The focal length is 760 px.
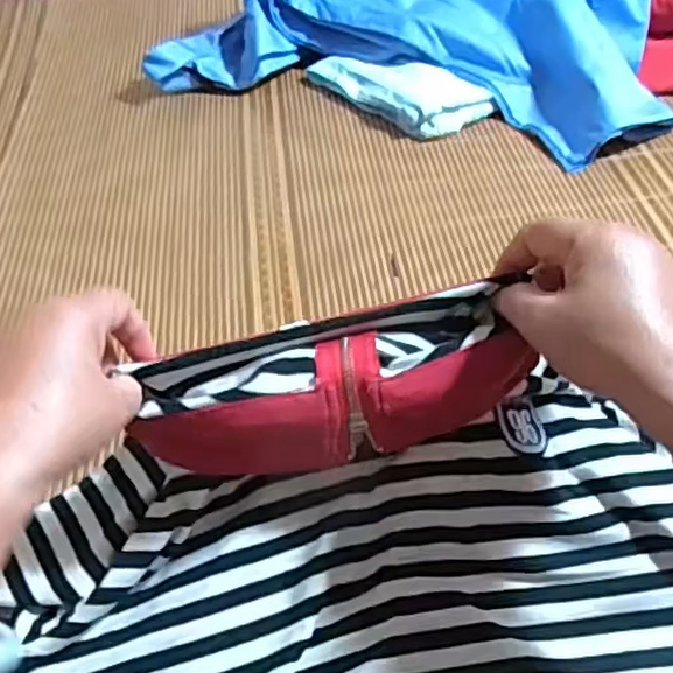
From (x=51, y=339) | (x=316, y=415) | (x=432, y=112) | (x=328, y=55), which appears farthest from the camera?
(x=328, y=55)

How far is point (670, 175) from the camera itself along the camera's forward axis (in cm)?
71.2

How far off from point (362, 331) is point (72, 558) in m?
0.220

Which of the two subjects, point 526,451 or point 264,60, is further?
point 264,60

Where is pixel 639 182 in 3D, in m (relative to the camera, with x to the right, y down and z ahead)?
(0.282, -0.143, 0.705)

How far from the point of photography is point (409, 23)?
0.817 metres

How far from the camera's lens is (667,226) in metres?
0.658

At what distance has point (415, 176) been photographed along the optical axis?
73.3cm

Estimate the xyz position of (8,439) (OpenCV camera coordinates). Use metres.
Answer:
(-0.130, 0.041, 0.304)

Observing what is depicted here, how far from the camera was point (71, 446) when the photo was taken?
321 mm

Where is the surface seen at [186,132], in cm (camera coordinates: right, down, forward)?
(-16.1, -21.9, 81.8)

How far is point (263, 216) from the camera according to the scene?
70.4 centimetres

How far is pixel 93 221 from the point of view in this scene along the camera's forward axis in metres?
0.725

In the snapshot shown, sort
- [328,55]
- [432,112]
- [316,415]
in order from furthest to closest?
1. [328,55]
2. [432,112]
3. [316,415]

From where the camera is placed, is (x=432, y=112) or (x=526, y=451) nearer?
(x=526, y=451)

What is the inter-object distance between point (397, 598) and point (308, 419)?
0.394 ft

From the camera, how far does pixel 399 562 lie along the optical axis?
43.4 centimetres

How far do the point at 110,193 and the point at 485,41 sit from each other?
16.85 inches

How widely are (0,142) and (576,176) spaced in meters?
0.595

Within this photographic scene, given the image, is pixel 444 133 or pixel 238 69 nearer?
pixel 444 133

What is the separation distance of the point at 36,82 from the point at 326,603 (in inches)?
28.99

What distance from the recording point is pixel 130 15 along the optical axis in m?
0.988

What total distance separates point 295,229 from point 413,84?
0.235 metres
